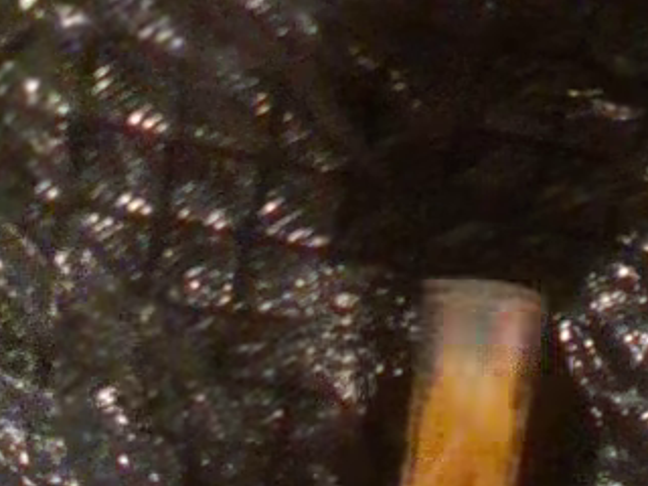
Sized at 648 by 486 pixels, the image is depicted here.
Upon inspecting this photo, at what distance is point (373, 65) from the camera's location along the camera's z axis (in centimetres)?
11.5

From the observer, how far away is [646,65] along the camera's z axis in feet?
0.369

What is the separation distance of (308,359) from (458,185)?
25 millimetres

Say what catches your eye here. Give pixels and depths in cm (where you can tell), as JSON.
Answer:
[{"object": "cable", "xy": [464, 424]}, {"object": "black bubble-wrap mat", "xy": [61, 199], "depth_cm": 12.2}]

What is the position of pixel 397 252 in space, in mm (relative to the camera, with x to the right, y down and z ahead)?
(7, 1, 123)

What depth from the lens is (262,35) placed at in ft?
0.375

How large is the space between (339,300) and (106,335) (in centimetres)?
2.4

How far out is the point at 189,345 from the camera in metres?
0.128

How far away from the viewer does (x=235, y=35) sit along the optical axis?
114mm

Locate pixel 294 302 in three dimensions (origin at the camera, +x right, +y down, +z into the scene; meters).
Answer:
(-0.003, 0.006, 0.126)

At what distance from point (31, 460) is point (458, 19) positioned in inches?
2.60

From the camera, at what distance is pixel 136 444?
134 millimetres

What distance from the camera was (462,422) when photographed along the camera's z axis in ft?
0.384

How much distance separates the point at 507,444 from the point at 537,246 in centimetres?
2.0

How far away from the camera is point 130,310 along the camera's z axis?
12.7 centimetres
